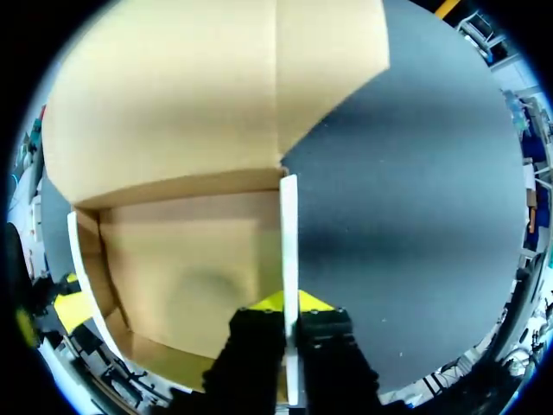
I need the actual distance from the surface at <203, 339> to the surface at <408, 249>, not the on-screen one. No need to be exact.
They're about 170 mm apart.

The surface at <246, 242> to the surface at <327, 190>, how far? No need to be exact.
56 mm or so.

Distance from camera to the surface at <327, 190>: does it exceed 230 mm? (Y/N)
N.

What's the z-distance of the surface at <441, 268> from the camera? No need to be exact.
About 108 mm.

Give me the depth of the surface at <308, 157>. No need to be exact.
101 mm or so.

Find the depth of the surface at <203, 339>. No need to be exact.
It's about 111 mm away.

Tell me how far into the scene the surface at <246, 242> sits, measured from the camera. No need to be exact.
Maybe 103 mm.

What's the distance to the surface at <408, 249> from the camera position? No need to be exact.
Estimated at 106 mm.

